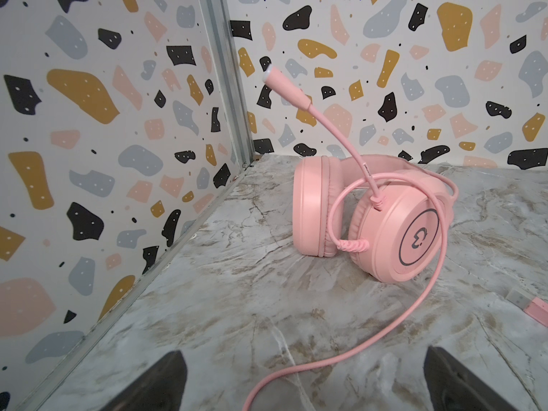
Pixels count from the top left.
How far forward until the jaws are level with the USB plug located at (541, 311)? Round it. Around 0.09 metres
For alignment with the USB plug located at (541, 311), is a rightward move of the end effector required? Yes
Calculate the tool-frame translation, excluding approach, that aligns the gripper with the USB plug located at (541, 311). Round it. 0.20 metres to the right; 0.06 metres down
